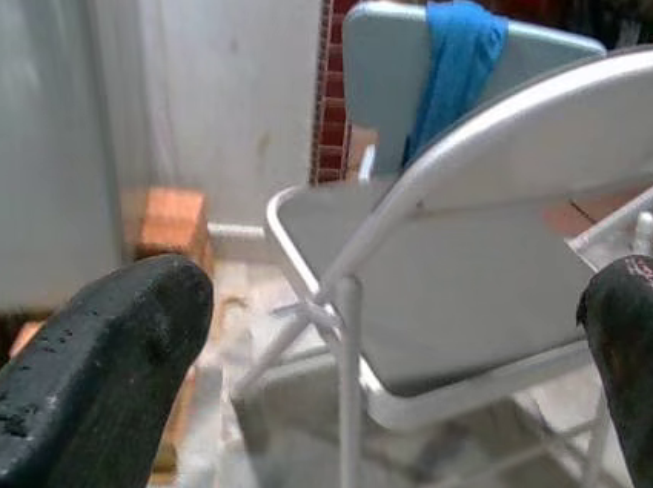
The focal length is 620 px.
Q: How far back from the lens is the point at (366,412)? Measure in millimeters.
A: 591
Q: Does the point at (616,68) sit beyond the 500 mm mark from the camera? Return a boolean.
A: false
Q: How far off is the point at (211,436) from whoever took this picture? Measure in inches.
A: 38.4
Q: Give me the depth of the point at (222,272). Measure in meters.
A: 1.306
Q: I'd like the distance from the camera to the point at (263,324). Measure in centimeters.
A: 118.9
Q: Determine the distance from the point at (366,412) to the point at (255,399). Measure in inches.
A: 19.1
